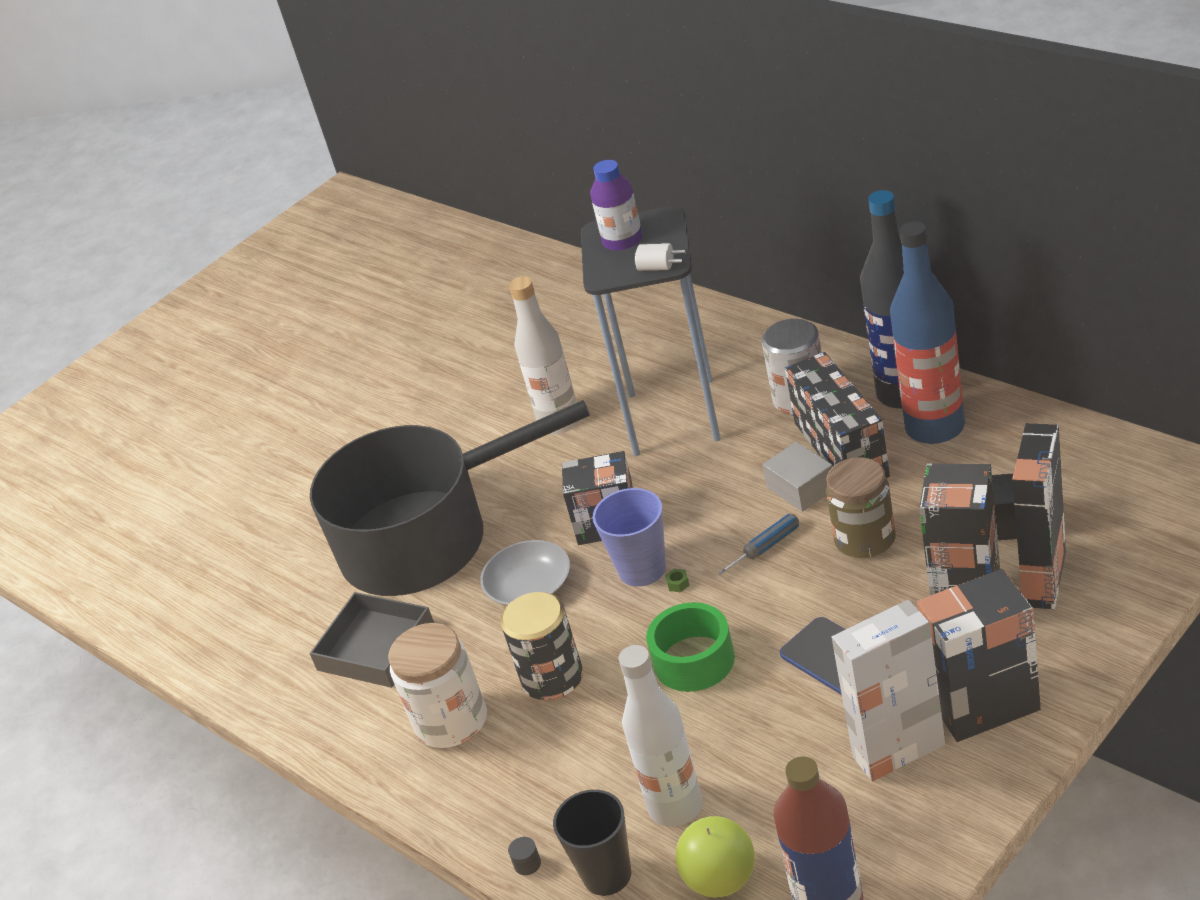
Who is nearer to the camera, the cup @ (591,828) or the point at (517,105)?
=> the cup @ (591,828)
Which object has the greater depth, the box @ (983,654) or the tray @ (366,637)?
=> the tray
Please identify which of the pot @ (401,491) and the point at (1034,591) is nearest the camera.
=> the point at (1034,591)
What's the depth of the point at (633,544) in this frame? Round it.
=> 2.1 meters
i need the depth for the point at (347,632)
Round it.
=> 2.2 meters
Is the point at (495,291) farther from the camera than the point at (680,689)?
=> yes
